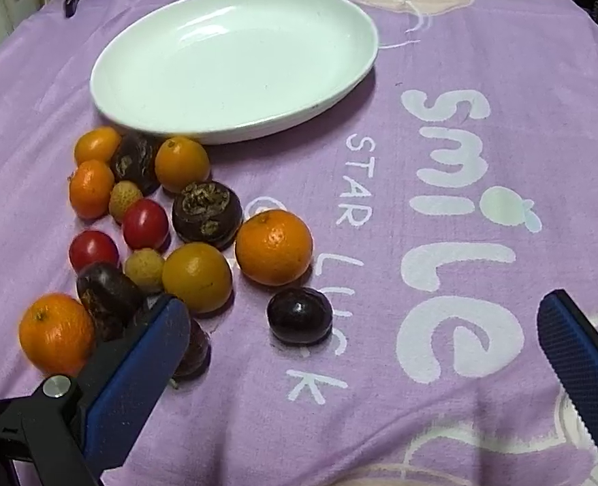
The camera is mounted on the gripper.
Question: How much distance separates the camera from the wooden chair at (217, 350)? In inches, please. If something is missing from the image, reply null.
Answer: null

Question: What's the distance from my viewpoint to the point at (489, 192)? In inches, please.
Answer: about 10 in

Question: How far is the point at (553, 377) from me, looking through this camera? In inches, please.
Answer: about 7 in

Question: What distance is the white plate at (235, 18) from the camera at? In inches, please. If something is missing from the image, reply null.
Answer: about 16 in

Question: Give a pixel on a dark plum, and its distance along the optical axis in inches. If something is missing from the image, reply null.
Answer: (298, 316), 8 in

